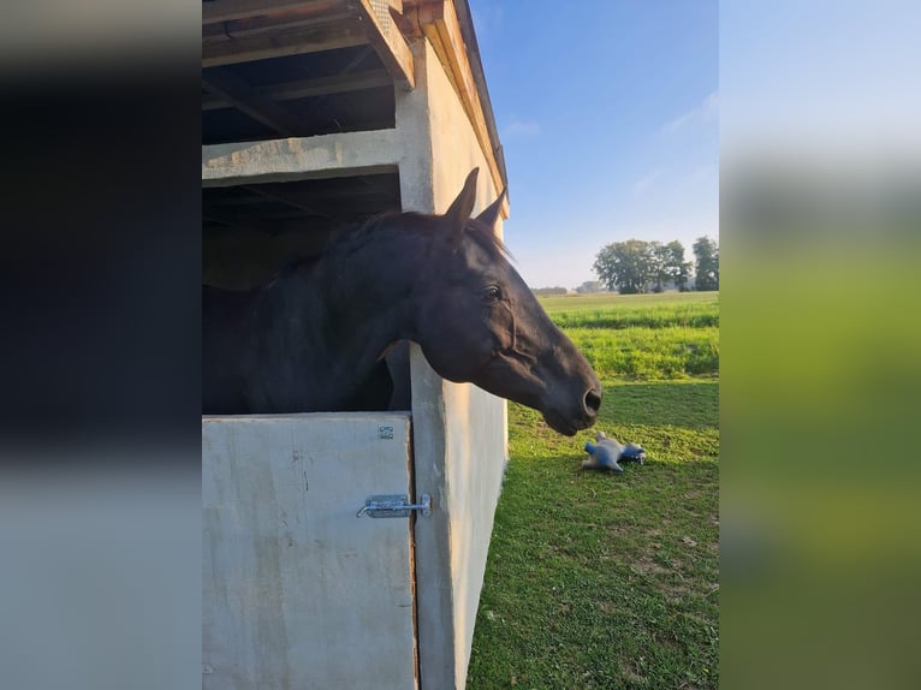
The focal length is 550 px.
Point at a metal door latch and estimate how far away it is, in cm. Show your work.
Location: (394, 506)
Edges: (355, 513), (431, 504)
Apparent size = sqrt((431 - 355)^2 + (513 - 504)^2) = 77 px
Real size: about 19.8 cm
Distance from the camera = focal length * real size / apparent size = 550 * 19.8 / 77 = 141.4 cm
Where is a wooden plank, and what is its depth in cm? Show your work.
Location: (301, 159)
Edges: (202, 166), (402, 149)
Apparent size = sqrt((402 - 202)^2 + (166 - 149)^2) = 201 px
Real size: about 54.7 cm
Distance from the camera = focal length * real size / apparent size = 550 * 54.7 / 201 = 149.7 cm
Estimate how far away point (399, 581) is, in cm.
147.2
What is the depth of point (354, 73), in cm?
168.5
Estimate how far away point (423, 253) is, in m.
1.47
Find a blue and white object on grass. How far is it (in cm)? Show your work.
Location: (611, 453)
Edges: (588, 453), (645, 453)
Apparent size = 645 - 588 = 57 px
Real size: about 42.8 cm
Distance from the camera = focal length * real size / apparent size = 550 * 42.8 / 57 = 413.0 cm
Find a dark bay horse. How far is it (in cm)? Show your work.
Location: (382, 310)
Edges: (202, 332), (548, 317)
Apparent size = sqrt((548 - 202)^2 + (332 - 317)^2) = 346 px
Real size: about 96.4 cm
Distance from the camera = focal length * real size / apparent size = 550 * 96.4 / 346 = 153.2 cm
